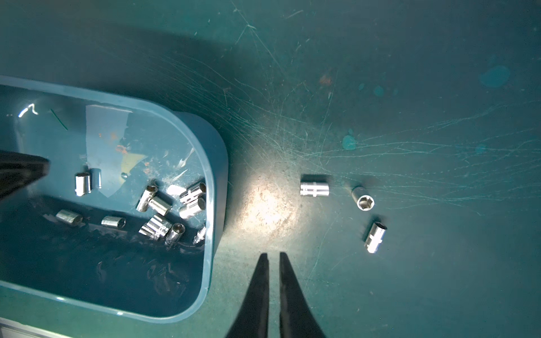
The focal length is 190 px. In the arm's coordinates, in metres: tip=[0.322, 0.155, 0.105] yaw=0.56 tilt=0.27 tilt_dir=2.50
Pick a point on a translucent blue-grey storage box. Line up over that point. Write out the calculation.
Translucent blue-grey storage box: pixel (91, 265)
Where the gripper would land: (284, 197)
Offset right in the picture ≈ -0.188 m
Offset up in the picture ≈ -0.063 m
Picture right, in the arm's axes = (cos(yaw), sin(yaw)) = (cos(0.56), sin(0.56)) = (0.847, 0.531)
Picture up, in the arm's axes = (-sin(yaw), cos(yaw)) = (-0.531, 0.847)
Move = offset right * picture right + offset up * picture up = -0.188 * (0.847, 0.531) + (-0.063) * (-0.531, 0.847) = (-0.126, -0.153) m
New position = tip + move = (0.322, 0.155) + (-0.126, -0.153) = (0.196, 0.002) m
Length of the move = sqrt((-0.126)^2 + (-0.153)^2) = 0.198 m
Already lined up (within 0.02 m)? 0.198 >= 0.02, so no
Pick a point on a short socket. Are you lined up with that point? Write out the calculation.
Short socket: pixel (83, 189)
Where the gripper would land: (284, 197)
Offset right in the picture ≈ -0.212 m
Offset up in the picture ≈ 0.001 m
Picture right, in the arm's axes = (cos(yaw), sin(yaw)) = (cos(0.56), sin(0.56)) = (0.847, 0.531)
Picture up, in the arm's axes = (-sin(yaw), cos(yaw)) = (-0.531, 0.847)
Move = offset right * picture right + offset up * picture up = -0.212 * (0.847, 0.531) + 0.001 * (-0.531, 0.847) = (-0.180, -0.112) m
New position = tip + move = (0.322, 0.155) + (-0.180, -0.112) = (0.142, 0.043) m
Length of the move = sqrt((-0.180)^2 + (-0.112)^2) = 0.212 m
Lined up (within 0.02 m)? 0.212 >= 0.02, so no
